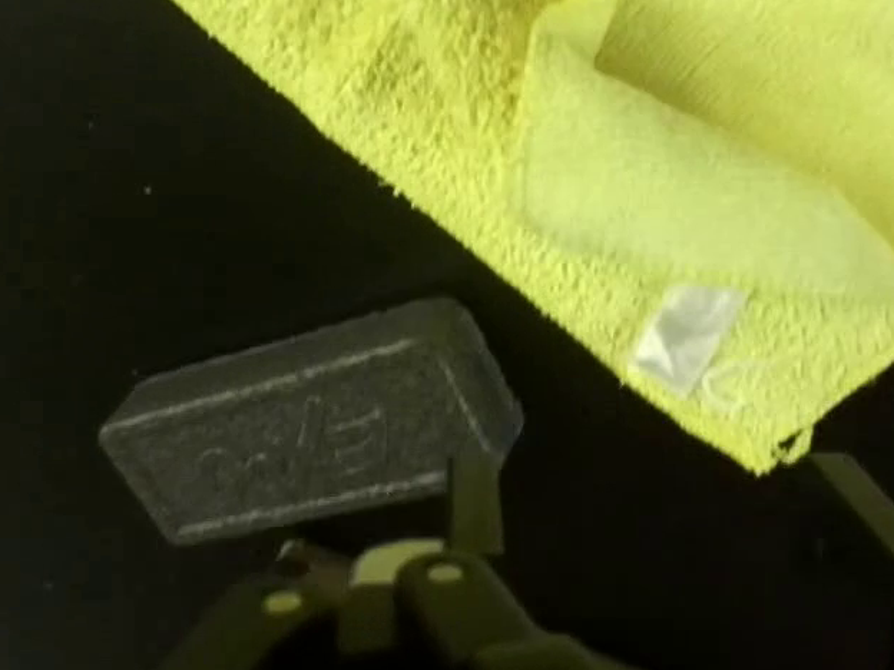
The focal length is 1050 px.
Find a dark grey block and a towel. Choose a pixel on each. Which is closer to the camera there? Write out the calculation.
Dark grey block: at (313, 431), depth ≈ 31.5 cm
Towel: at (828, 95), depth ≈ 24.2 cm
Compare the depths: 24.2 < 31.5
Closer: towel
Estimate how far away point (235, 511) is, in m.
0.344
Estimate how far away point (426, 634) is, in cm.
11.3
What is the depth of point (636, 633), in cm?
35.4
